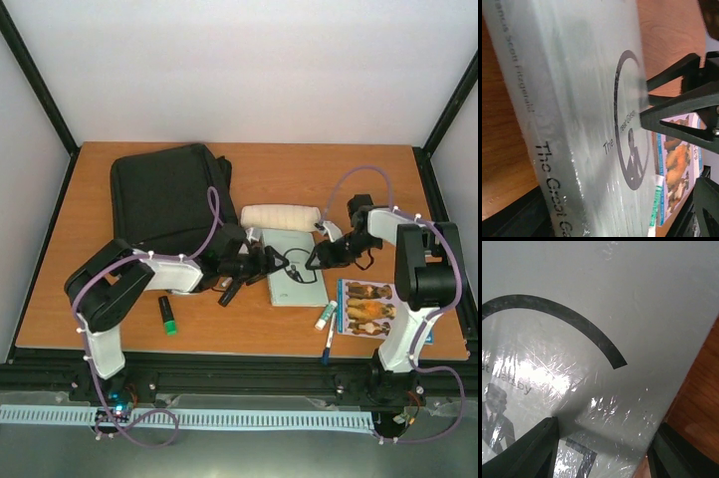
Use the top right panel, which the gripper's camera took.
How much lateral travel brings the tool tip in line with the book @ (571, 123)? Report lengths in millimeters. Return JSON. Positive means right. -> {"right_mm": -20}
